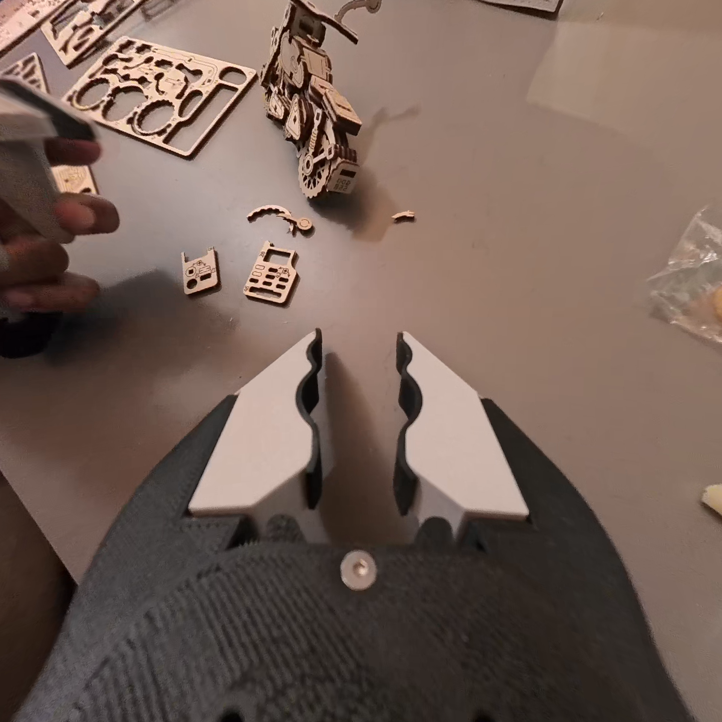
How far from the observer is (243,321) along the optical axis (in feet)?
0.573

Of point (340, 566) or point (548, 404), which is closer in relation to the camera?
point (340, 566)

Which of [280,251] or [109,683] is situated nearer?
[109,683]

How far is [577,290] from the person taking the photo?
0.147m

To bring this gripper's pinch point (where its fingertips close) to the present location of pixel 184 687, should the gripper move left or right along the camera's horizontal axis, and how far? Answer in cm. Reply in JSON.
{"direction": "left", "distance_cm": 2.3}

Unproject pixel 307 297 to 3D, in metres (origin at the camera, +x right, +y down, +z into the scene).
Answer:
(-0.030, -0.036, 0.173)

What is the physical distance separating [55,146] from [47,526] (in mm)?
183

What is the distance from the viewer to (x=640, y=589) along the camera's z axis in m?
0.113

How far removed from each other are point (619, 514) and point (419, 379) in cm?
10.2

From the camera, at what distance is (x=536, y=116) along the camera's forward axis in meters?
0.182

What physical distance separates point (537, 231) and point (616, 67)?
12.5cm

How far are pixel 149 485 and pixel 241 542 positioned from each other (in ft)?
0.084

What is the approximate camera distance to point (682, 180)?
0.154m

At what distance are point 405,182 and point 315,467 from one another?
0.592 ft

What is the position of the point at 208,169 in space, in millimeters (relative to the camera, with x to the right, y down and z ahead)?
(-108, -135, 215)

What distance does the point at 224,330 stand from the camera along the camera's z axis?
0.574ft

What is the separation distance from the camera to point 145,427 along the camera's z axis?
165 mm

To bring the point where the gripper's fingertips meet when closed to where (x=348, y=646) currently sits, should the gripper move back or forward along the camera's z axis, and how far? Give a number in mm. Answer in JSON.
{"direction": "back", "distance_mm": 111}

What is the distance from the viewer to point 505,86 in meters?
0.193

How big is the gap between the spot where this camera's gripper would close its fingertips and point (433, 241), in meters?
0.069

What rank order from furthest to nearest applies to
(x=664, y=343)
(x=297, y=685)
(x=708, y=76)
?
1. (x=708, y=76)
2. (x=664, y=343)
3. (x=297, y=685)

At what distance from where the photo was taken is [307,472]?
0.230 ft

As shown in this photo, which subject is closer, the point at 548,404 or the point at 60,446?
the point at 548,404

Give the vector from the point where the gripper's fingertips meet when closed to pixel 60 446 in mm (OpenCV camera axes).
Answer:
(-169, 63, 18)

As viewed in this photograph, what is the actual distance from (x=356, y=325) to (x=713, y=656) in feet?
0.600

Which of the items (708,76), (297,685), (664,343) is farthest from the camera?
(708,76)

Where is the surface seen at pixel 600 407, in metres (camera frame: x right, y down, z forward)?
(0.105, 0.020, 0.132)
